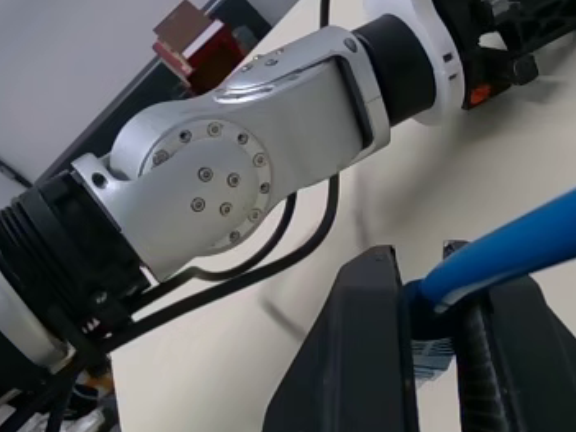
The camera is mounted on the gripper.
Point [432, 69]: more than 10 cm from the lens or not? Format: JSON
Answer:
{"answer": true}
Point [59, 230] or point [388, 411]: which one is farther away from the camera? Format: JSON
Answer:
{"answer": "point [59, 230]"}
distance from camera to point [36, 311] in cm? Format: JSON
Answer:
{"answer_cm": 26.5}
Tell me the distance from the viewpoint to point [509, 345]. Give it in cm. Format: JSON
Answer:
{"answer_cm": 6.7}
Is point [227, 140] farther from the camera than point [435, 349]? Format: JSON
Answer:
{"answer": true}
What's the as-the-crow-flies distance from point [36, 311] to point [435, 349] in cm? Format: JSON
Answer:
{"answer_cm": 21.4}
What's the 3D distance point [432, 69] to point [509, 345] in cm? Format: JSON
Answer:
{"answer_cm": 25.6}
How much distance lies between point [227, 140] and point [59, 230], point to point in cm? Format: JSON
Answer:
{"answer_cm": 7.5}
